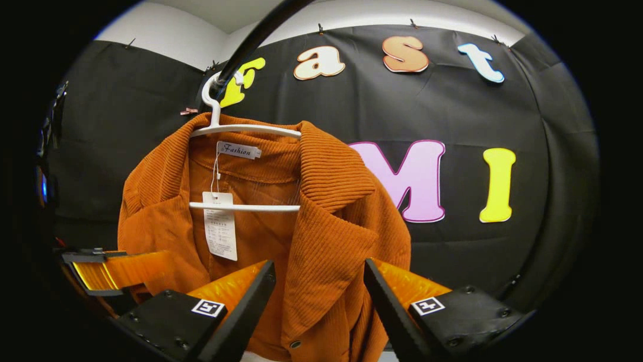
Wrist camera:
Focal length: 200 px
<question>what depth is the surface at (x=384, y=105) at
I need it in centimetres.</question>
<answer>approx. 58.0 cm</answer>
<question>what depth is the surface at (x=452, y=82) at
I need it in centimetres.</question>
<answer>approx. 49.9 cm</answer>
<question>what depth is the surface at (x=379, y=191) at
I need it in centimetres.</question>
<answer>approx. 16.8 cm</answer>
<question>what depth is the surface at (x=292, y=54) at
I need it in centimetres.</question>
<answer>approx. 71.2 cm</answer>
<question>what depth is the surface at (x=308, y=72) at
I need it in centimetres.</question>
<answer>approx. 67.5 cm</answer>
<question>what depth is the surface at (x=379, y=224) at
I need it in centimetres.</question>
<answer>approx. 16.7 cm</answer>
<question>the camera and the surface at (x=196, y=62) more than 80 cm apart? Return a boolean.</question>
<answer>true</answer>
